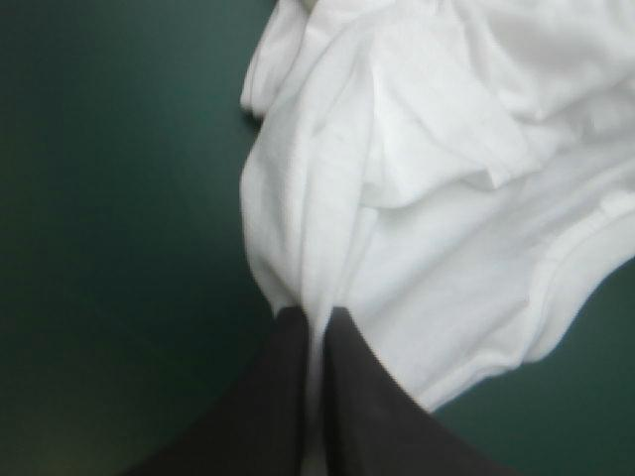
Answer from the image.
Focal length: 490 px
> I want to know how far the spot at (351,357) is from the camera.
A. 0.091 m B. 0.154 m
A.
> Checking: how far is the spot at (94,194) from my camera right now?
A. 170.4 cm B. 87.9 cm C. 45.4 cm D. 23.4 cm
D.
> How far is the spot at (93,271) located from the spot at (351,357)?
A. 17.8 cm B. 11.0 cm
A.
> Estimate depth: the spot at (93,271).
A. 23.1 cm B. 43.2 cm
A.
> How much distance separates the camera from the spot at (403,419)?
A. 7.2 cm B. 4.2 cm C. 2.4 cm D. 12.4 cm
A.
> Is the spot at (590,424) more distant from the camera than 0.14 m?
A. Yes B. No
A.
